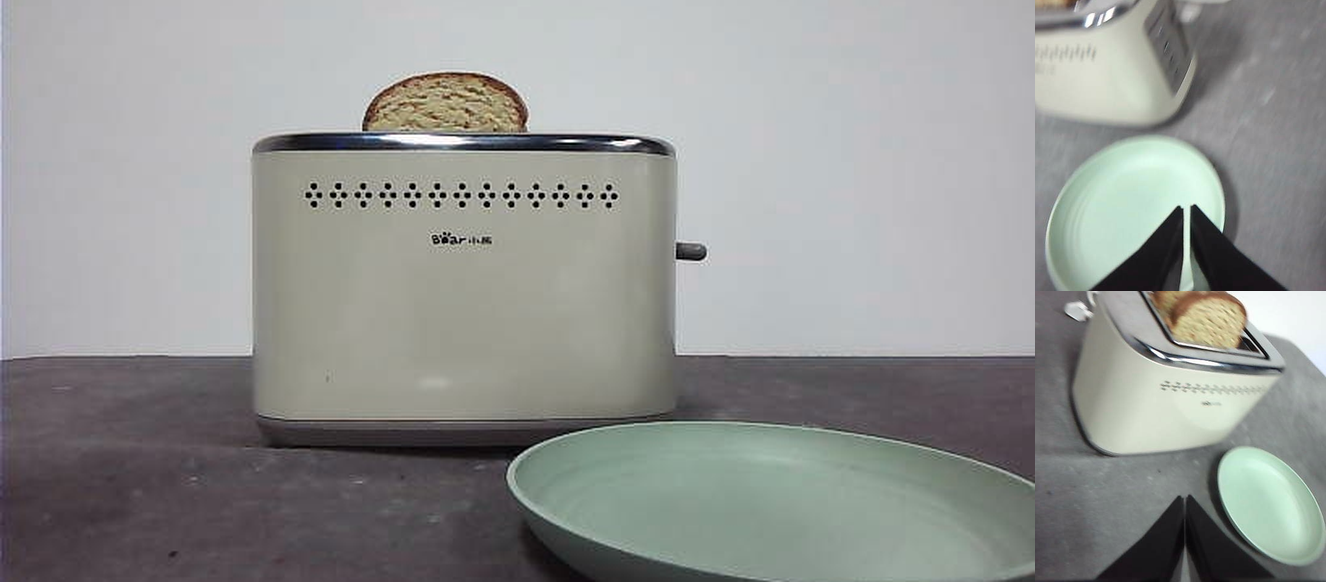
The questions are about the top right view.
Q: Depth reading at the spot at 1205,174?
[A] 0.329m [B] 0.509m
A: A
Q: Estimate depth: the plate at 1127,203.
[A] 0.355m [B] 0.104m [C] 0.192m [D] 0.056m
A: A
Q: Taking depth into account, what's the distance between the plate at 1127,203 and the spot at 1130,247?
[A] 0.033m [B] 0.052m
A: B
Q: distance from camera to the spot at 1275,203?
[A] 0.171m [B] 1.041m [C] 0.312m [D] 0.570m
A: C
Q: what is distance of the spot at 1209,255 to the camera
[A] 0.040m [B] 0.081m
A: B
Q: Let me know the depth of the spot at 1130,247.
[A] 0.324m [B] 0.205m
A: A
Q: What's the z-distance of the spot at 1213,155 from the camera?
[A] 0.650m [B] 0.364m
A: B
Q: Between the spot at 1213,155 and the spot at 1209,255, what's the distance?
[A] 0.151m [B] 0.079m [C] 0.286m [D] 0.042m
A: C
